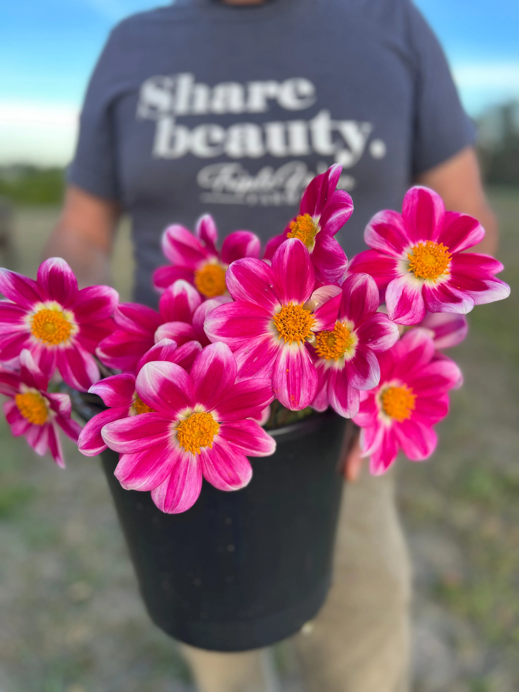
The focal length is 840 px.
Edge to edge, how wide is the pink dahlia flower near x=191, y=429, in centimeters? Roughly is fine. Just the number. 12
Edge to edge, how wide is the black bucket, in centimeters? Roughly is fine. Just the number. 26
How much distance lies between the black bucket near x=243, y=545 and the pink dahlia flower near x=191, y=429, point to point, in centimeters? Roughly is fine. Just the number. 16
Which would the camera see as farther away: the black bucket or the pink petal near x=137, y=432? black bucket
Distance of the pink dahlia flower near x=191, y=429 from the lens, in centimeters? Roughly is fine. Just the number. 68
